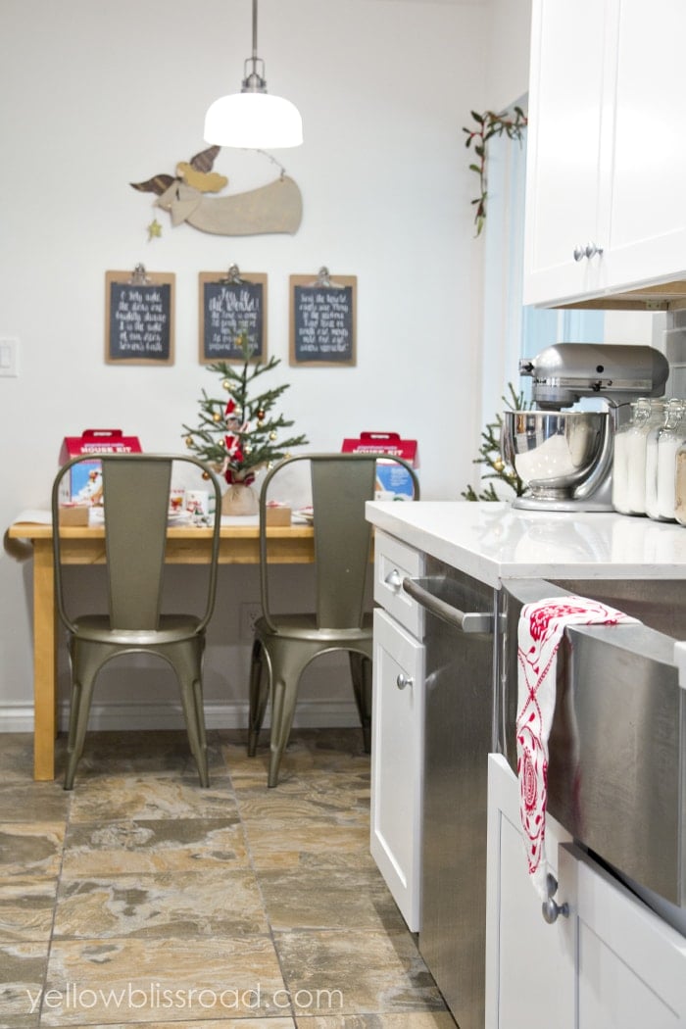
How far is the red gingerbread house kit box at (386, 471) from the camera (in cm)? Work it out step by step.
Endpoints: (340, 452), (418, 452)
Physical span ≈ 25.3 cm
Span in the image = 418 − 340 = 78 px
Focal length ≈ 1190 px
Depth = focal length × physical span ÷ span in the image = 1190 × 25.3 ÷ 78 = 386.0 cm
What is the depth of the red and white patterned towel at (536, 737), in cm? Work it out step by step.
Endpoints: (631, 616), (541, 898)
Physical span ≈ 31.8 cm
Span in the image = √((631 − 541)² + (898 − 616)²) = 296 px
Depth = focal length × physical span ÷ span in the image = 1190 × 31.8 ÷ 296 = 127.8 cm
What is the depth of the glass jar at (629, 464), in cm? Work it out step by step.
Endpoints: (634, 401), (628, 515)
Physical span ≈ 22.2 cm
Span in the image = √((634 − 628)² + (515 − 401)²) = 114 px
Depth = focal length × physical span ÷ span in the image = 1190 × 22.2 ÷ 114 = 231.7 cm
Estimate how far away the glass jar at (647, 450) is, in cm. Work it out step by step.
Endpoints: (647, 400), (637, 514)
Physical span ≈ 21.8 cm
Span in the image = √((647 − 637)² + (514 − 400)²) = 114 px
Depth = focal length × physical span ÷ span in the image = 1190 × 21.8 ÷ 114 = 227.6 cm
